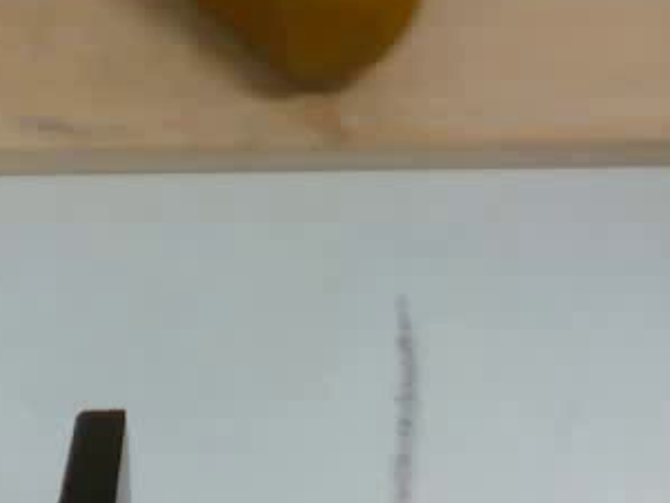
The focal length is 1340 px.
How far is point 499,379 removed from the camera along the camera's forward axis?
35.6 cm

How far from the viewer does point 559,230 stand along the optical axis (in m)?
0.372

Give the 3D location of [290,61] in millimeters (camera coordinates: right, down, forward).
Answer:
(-12, -49, 350)

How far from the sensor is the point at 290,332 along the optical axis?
35.4 cm

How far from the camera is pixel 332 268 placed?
36.2 centimetres

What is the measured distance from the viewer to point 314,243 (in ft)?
1.193

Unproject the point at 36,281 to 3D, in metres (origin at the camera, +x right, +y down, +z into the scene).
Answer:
(-0.079, 0.008, 0.352)

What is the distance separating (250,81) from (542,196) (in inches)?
3.36

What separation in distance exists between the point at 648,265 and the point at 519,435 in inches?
2.34

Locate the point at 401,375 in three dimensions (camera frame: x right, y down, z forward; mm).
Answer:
(17, 32, 354)

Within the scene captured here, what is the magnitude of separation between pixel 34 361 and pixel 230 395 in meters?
0.052

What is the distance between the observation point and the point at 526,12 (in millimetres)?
386

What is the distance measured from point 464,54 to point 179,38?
0.079m

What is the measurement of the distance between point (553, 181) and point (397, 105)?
47mm

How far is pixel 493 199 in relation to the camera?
37.3 centimetres

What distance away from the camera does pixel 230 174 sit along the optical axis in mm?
368

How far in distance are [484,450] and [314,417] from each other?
4.4 centimetres

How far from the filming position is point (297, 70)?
35.3cm
